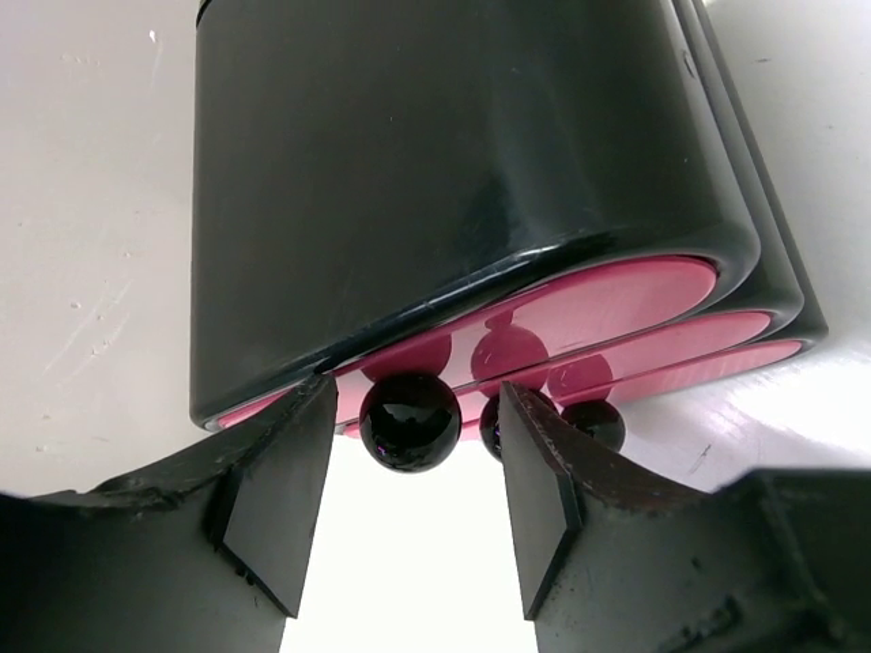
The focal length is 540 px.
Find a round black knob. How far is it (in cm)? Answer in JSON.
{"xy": [410, 411], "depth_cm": 15.4}
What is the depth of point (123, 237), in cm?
38.9
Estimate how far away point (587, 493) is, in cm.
7.0
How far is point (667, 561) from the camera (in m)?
0.049
